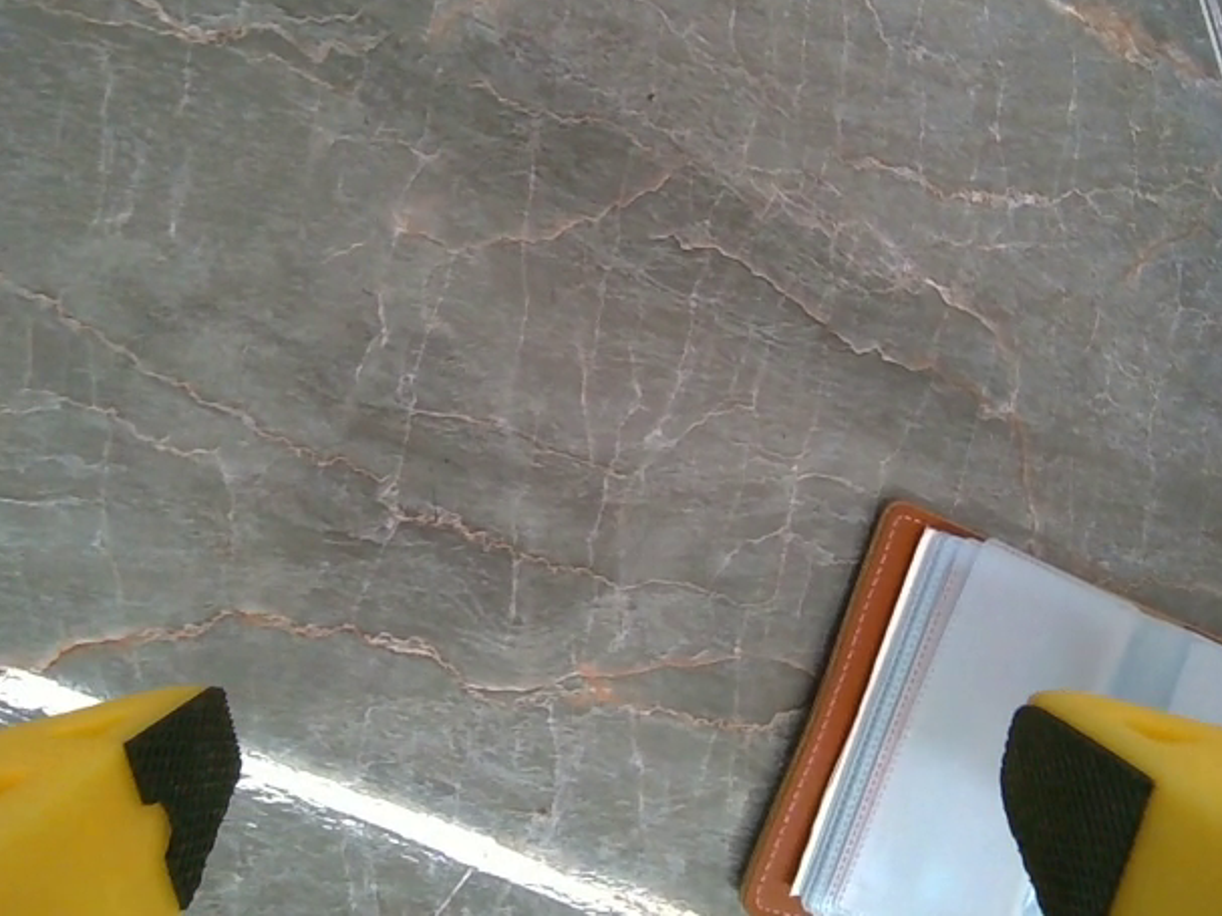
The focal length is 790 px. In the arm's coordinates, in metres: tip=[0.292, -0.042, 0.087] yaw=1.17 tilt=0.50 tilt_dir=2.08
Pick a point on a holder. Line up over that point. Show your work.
Holder: pixel (943, 715)
Spot straight below the gripper: (506, 578)
Error right in the image: about 0.101 m
Error up in the image: about -0.040 m
Image right, in the arm's axes = (cos(yaw), sin(yaw)) = (cos(1.17), sin(1.17)) = (0.390, 0.921)
Image up, in the arm's axes = (-sin(yaw), cos(yaw)) = (-0.921, 0.390)
Move = error right * image right + error up * image up = 0.101 * (0.390, 0.921) + (-0.040) * (-0.921, 0.390) = (0.076, 0.077) m
New position = tip + move = (0.292, -0.042) + (0.076, 0.077) = (0.368, 0.035) m
Distance to move = sqrt(0.076^2 + 0.077^2) = 0.108 m
Lined up before the move (within 0.02 m)? 0.108 >= 0.02, so no
